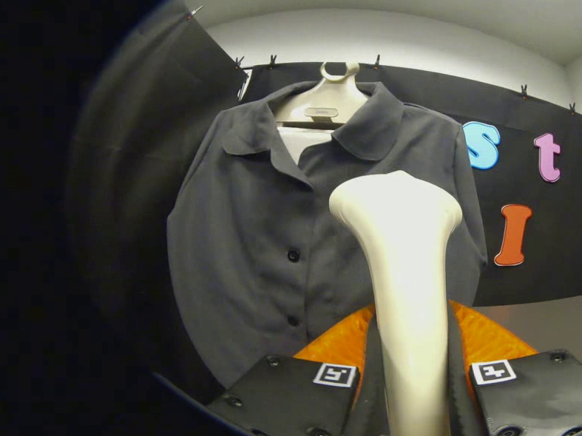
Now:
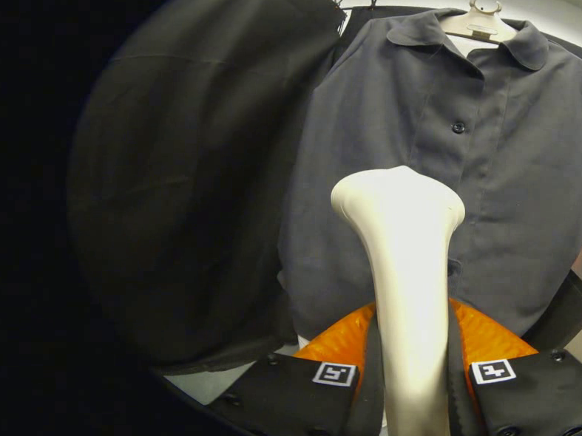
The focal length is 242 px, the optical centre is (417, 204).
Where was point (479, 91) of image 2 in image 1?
[311, 206]
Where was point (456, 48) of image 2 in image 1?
[287, 151]
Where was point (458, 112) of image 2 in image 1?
[291, 238]
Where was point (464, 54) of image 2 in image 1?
[295, 158]
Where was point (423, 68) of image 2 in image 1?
[254, 184]
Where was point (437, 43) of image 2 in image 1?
[265, 149]
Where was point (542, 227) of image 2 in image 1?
hidden
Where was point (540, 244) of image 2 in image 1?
hidden
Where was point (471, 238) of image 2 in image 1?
hidden
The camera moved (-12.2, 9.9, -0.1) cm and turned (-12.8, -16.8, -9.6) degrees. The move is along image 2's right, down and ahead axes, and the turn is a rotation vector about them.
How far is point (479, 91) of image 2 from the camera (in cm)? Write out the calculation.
Match in image 1: (311, 206)
Lens distortion: too large to triangulate
Depth ≈ 28.3 cm
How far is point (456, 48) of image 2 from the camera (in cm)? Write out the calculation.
Match in image 1: (287, 151)
Lens distortion: too large to triangulate
Depth ≈ 28.2 cm
